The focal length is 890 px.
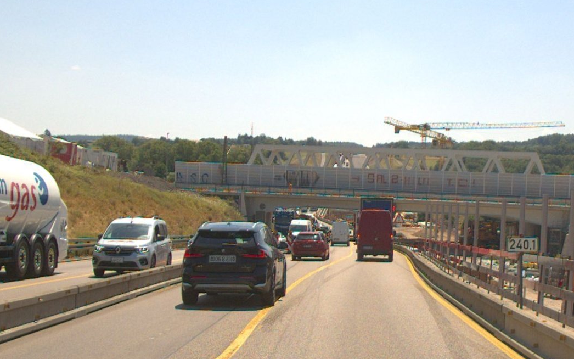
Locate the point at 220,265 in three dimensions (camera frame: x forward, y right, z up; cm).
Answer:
(1653, -122, -153)

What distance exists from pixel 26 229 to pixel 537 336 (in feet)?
61.8

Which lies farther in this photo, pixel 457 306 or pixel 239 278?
pixel 457 306

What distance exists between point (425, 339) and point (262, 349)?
8.56 feet

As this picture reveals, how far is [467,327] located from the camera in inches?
559

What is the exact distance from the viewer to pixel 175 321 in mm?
14493

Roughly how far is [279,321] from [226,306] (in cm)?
214

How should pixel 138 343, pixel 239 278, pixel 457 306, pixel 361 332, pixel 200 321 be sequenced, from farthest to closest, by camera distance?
1. pixel 457 306
2. pixel 239 278
3. pixel 200 321
4. pixel 361 332
5. pixel 138 343

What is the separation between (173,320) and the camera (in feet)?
48.2

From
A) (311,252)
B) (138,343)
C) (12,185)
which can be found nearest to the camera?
(138,343)

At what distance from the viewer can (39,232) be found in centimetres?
2777

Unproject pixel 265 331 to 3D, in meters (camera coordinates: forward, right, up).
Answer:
(13.35, -0.32, -2.18)

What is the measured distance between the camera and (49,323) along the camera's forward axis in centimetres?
1342

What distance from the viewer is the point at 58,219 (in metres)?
28.8

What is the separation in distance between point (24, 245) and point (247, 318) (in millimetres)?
12386

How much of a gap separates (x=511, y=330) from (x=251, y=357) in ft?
13.6

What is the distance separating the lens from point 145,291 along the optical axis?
20303mm

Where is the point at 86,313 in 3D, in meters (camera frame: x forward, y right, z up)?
(15.43, -3.43, -2.19)

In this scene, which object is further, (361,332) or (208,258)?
(208,258)

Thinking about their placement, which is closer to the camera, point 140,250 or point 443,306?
point 443,306

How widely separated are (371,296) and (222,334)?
7710 mm

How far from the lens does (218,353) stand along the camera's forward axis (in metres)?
10.7

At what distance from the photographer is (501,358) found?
10654 millimetres
